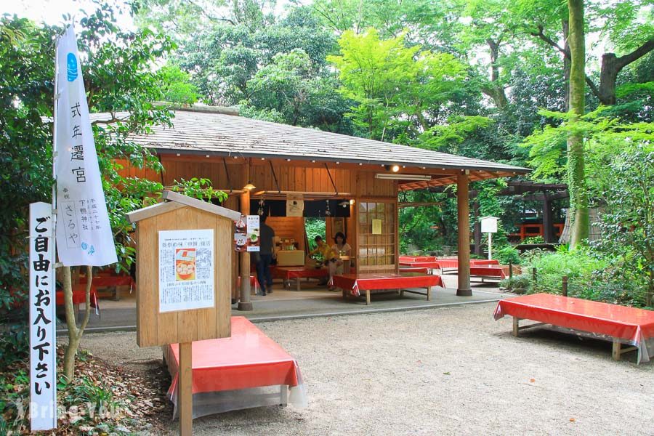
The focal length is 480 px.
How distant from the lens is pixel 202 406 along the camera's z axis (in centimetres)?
399

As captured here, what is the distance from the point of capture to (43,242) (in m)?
3.21

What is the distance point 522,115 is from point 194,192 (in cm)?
2124

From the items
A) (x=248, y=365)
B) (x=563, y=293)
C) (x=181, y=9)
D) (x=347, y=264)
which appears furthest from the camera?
(x=181, y=9)

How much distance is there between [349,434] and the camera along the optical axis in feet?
12.0

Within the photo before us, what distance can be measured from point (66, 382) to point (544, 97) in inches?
921

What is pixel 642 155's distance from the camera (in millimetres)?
7754

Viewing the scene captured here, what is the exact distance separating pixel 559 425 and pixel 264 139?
24.9 feet

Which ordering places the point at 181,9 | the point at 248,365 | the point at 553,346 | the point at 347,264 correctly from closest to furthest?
the point at 248,365 < the point at 553,346 < the point at 347,264 < the point at 181,9

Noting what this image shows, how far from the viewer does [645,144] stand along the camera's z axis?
9742 mm

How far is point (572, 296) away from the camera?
9.14 metres

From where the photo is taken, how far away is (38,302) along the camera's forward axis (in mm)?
3148

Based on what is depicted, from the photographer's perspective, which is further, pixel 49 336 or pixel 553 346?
pixel 553 346

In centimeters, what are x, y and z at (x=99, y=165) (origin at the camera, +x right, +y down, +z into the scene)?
(-197, -46, 415)

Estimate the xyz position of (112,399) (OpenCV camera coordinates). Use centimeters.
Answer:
(-175, 148, 391)

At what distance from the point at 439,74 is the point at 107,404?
62.2ft

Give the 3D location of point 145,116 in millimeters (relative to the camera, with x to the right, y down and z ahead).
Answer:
(-1722, -963, 4535)

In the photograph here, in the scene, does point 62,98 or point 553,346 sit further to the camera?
point 553,346

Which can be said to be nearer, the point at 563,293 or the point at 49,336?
the point at 49,336

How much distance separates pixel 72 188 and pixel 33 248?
471 mm

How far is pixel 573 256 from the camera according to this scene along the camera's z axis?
1130 centimetres

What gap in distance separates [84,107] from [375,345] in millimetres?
4758

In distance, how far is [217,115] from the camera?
13.9 metres
